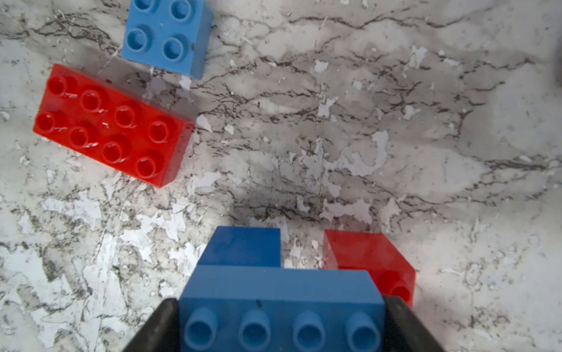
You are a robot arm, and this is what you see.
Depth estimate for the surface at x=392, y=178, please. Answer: 16 cm
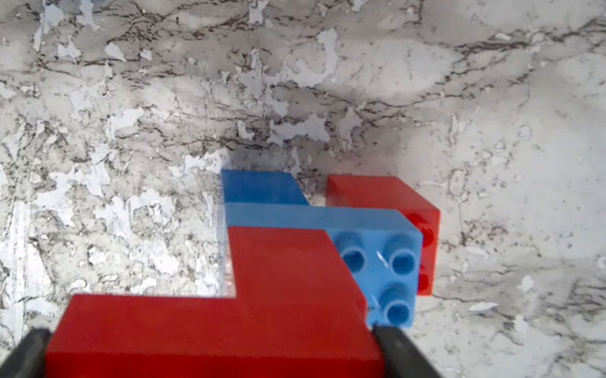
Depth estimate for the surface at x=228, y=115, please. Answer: 20 cm
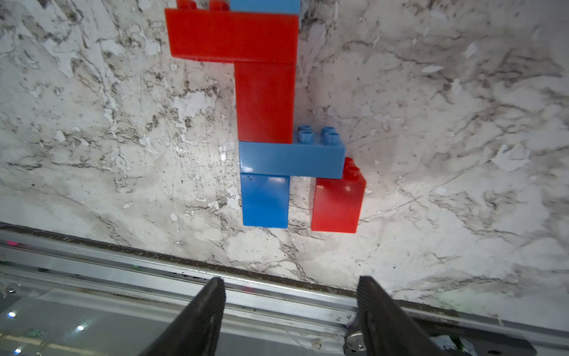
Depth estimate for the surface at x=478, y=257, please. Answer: 18 cm
